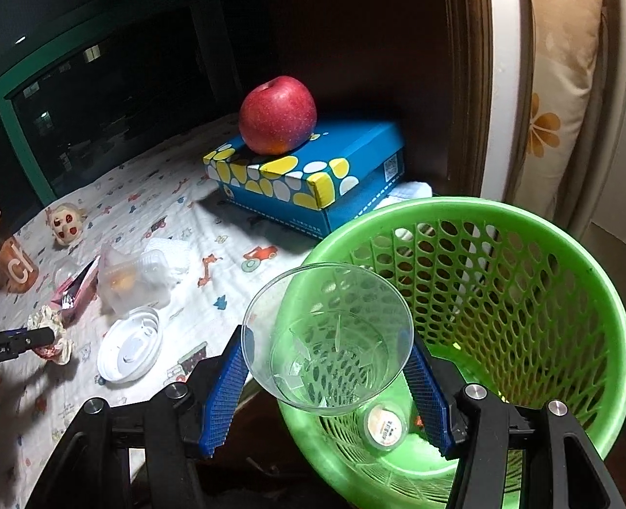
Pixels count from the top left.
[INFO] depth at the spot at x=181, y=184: 54.7 centimetres
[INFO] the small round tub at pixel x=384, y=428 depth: 31.2 centimetres
